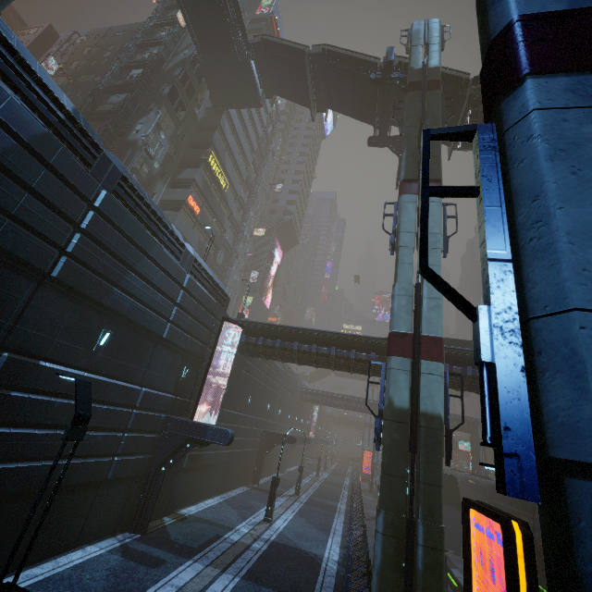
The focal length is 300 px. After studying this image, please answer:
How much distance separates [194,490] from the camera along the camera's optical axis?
62.6ft

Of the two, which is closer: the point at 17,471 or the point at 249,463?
the point at 17,471

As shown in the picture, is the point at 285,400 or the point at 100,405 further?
the point at 285,400

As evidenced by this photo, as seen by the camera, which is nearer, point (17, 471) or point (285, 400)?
point (17, 471)

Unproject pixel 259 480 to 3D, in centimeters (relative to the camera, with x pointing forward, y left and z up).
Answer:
(2925, 361, -1824)

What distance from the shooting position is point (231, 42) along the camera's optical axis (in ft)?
94.8

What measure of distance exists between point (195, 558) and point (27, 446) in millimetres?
8226

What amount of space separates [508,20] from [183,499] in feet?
76.1

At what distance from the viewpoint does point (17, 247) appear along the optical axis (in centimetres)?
811

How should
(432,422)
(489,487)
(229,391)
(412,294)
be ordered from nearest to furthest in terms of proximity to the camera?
(432,422), (412,294), (229,391), (489,487)

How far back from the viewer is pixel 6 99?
7.55 meters

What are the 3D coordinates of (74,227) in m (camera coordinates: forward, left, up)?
(9.91, 7.41, 2.31)

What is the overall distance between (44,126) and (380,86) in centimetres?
2534

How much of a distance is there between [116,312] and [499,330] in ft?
41.6

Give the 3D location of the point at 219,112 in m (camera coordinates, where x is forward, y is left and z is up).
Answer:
(36.44, 9.39, 22.60)

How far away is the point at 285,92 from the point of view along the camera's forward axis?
3142 cm

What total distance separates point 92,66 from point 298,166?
42.4 meters

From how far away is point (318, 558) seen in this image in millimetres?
14961

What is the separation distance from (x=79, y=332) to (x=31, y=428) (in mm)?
3103

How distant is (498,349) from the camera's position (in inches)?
85.1

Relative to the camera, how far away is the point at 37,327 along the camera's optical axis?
9.02 meters

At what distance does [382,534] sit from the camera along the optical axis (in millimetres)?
9938

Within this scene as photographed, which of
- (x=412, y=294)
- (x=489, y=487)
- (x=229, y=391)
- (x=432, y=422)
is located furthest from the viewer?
(x=489, y=487)
